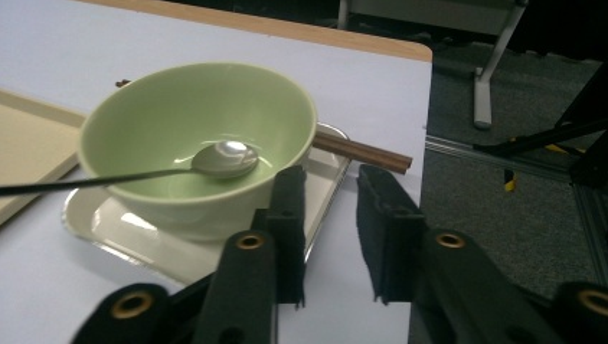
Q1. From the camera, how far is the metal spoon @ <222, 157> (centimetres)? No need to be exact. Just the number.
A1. 21

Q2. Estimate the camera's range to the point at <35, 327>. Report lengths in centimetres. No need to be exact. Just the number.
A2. 16

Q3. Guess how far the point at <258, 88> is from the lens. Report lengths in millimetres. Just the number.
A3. 212

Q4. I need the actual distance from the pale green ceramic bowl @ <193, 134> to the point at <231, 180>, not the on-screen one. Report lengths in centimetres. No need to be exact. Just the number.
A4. 5

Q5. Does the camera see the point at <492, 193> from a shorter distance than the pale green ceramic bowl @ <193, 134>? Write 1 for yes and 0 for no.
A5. 0

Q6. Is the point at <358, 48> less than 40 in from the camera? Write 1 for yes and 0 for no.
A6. 1

